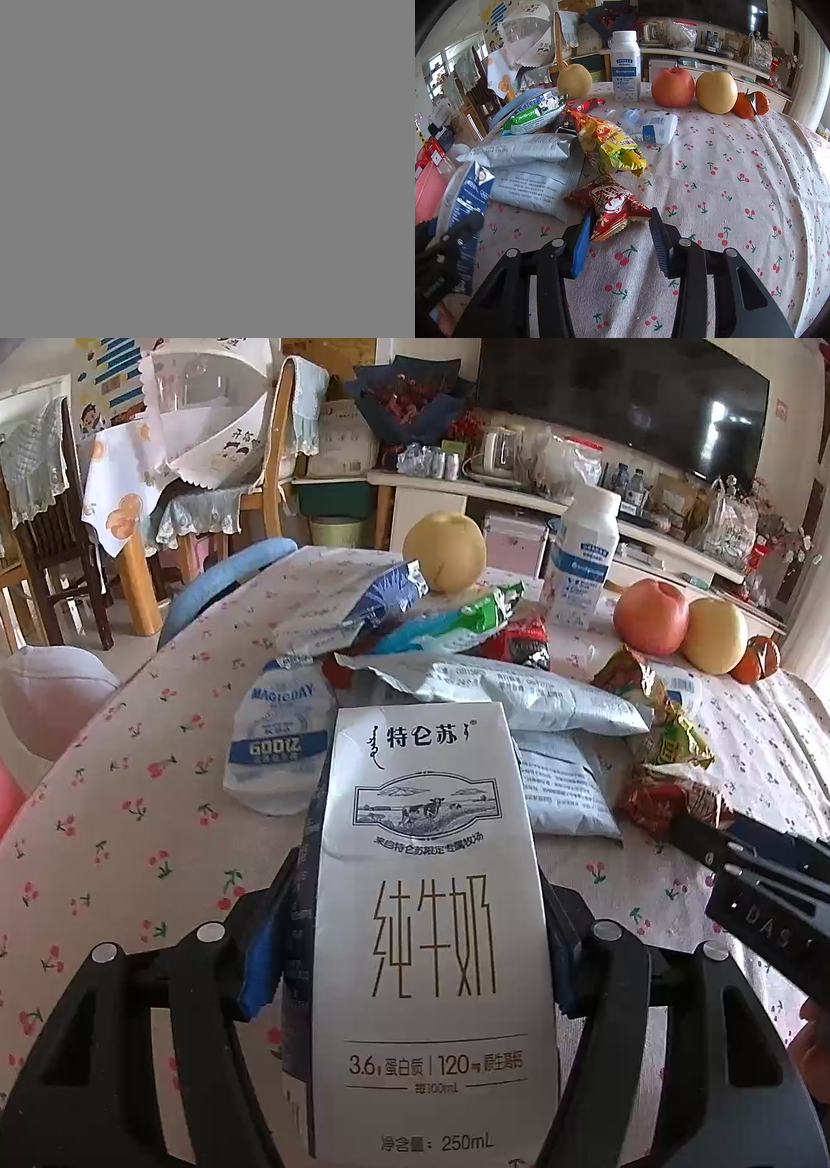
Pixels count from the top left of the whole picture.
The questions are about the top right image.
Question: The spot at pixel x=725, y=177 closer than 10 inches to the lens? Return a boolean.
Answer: True

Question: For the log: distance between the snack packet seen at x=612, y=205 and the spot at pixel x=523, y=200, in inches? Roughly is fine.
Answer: 4

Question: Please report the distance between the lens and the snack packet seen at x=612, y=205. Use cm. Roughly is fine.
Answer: 11

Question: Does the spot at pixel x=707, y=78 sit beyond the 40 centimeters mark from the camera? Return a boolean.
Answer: False

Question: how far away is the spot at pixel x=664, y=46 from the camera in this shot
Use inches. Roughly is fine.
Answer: 36

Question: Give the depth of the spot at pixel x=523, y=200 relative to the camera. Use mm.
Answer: 130

